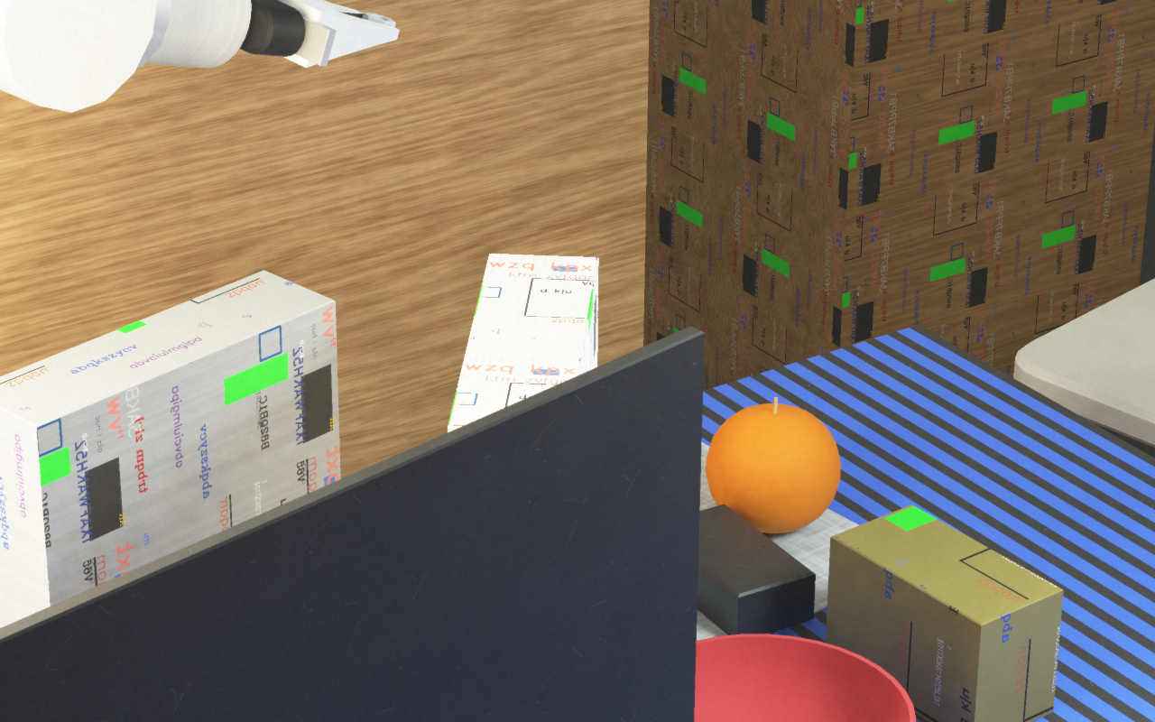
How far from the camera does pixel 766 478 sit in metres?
1.906

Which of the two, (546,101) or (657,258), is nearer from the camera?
(546,101)

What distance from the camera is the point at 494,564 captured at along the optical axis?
4.069 ft

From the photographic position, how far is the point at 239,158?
7.431 ft

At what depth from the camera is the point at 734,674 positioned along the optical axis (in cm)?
173.8

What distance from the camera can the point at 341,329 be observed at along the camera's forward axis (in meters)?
2.374

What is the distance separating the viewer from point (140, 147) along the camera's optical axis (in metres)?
2.215

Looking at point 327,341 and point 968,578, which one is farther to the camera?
point 968,578

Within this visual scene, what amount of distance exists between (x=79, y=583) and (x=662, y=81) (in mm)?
1988

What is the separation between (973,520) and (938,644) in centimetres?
24.5

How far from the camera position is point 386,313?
7.850ft

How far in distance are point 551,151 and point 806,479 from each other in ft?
1.921

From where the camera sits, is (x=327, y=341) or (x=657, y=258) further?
(x=657, y=258)

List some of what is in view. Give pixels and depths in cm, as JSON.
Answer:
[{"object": "box", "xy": [946, 618], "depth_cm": 172.5}]

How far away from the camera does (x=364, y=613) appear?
119.5 centimetres

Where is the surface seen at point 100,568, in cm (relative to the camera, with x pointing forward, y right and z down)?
(148.8, -22.3, 9.7)

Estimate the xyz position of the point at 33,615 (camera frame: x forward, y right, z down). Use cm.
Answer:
(108.4, -18.5, 8.6)

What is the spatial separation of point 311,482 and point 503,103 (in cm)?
84.4
